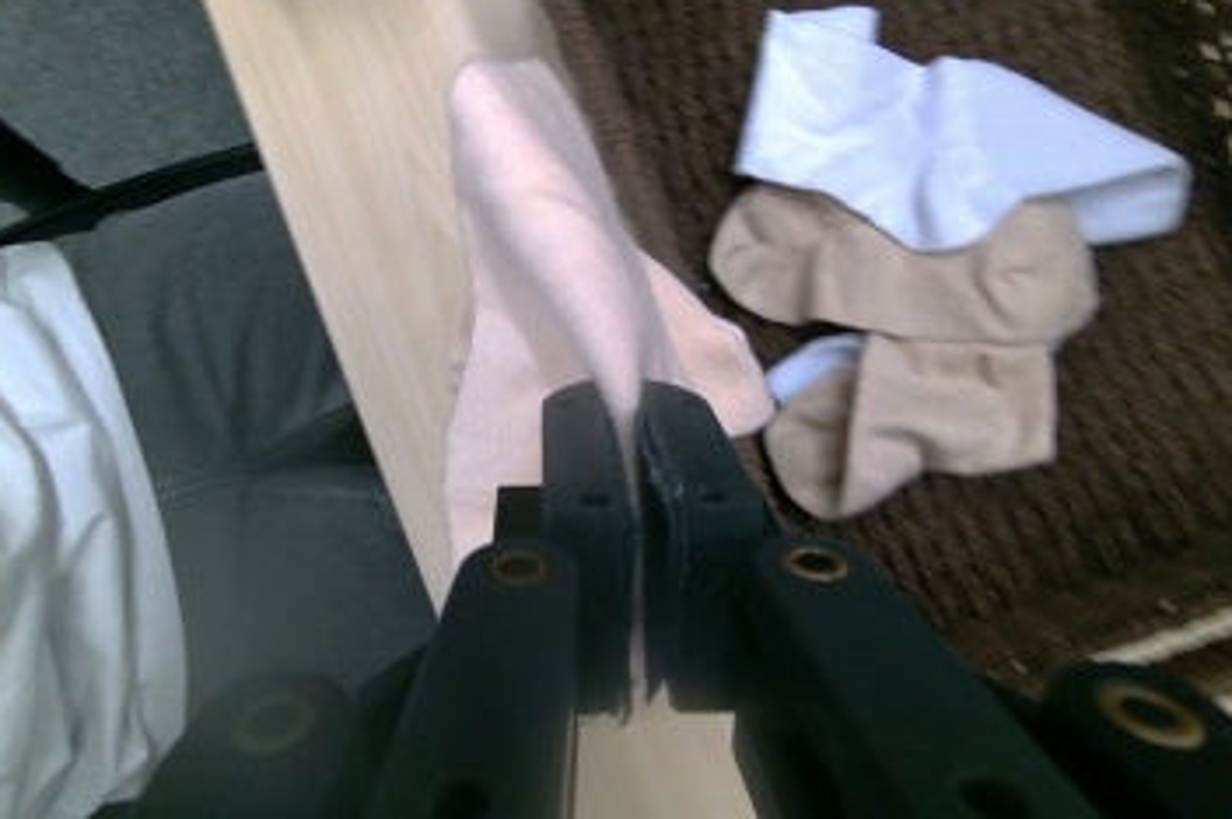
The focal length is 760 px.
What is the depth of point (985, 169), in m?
0.32
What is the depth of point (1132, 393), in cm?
33.6
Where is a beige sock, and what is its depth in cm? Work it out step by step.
Position in the image: (806, 267)
Edges: (711, 255), (1092, 275)
Apparent size = √((1092 − 711)² + (275 − 255)²) = 382 px
Actual size ≈ 15.6 cm
Depth = focal length × actual size / apparent size = 760 × 15.6 / 382 = 31.0 cm
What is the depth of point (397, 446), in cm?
37.7
